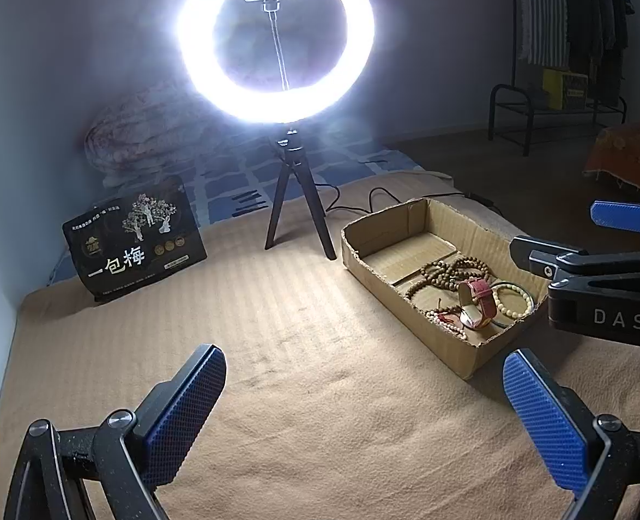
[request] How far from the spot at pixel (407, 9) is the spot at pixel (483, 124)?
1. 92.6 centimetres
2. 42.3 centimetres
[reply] 1
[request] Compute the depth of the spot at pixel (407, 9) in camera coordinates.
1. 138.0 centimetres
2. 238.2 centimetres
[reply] 1
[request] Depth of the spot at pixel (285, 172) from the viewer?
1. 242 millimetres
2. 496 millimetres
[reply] 2
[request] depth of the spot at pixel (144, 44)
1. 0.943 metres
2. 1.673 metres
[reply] 1
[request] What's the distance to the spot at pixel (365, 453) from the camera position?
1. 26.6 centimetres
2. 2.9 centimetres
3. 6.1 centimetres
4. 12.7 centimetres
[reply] 1
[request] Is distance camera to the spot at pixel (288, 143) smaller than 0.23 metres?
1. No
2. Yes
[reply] 1
